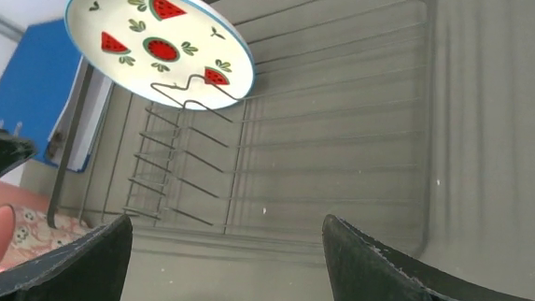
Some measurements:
Give me the side offset to the plate at [149, 35], measured from the fingertips. Left: 0.09 m.
Robot, how far are your fingertips from the dish rack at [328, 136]? 0.25 m.
Estimate how much forward motion is left before the fingertips come level with the plate at [149, 35]. 0.28 m.
